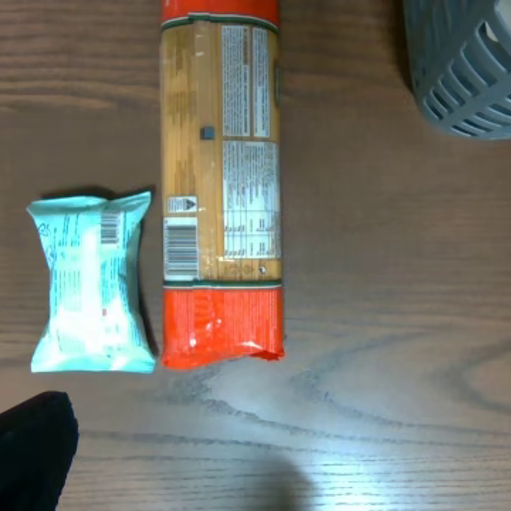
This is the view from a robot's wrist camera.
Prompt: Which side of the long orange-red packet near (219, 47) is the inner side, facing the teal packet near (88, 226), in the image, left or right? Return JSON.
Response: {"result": "left"}

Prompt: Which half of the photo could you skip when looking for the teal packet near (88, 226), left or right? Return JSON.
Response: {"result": "right"}

